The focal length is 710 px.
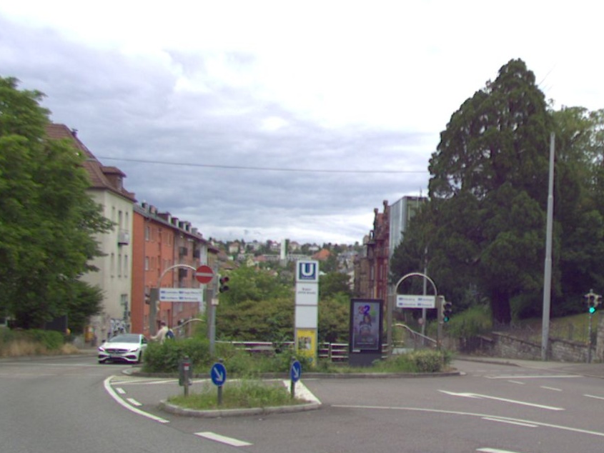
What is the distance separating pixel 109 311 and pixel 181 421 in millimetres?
50638

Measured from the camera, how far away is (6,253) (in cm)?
3448

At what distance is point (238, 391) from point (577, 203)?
138ft

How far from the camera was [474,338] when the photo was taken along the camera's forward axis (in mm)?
53361

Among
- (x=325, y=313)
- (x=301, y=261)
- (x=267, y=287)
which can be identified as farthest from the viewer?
(x=267, y=287)

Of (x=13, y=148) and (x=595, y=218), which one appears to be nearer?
(x=13, y=148)

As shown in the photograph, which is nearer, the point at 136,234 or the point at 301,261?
the point at 301,261

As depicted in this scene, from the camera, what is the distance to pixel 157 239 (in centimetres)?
8155

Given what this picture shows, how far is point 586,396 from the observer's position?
1525 centimetres

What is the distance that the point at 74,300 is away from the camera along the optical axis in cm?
5312

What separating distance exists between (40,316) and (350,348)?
81.9 ft

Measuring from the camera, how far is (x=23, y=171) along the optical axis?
119ft

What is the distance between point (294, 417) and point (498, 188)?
42096 mm

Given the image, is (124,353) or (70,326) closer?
(124,353)

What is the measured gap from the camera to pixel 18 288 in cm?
4296

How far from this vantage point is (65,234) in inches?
1483

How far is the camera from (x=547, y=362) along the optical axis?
3469 centimetres

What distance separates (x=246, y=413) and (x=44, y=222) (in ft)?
82.6

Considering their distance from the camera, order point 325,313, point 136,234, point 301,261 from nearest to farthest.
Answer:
1. point 301,261
2. point 325,313
3. point 136,234

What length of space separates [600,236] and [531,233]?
6497 millimetres

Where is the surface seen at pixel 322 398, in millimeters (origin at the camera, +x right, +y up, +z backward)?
(452, -3624, -15387)

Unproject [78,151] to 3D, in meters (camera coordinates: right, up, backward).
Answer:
(-10.45, 3.35, -37.53)

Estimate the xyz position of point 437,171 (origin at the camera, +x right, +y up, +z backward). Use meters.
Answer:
(9.93, 3.94, -51.90)
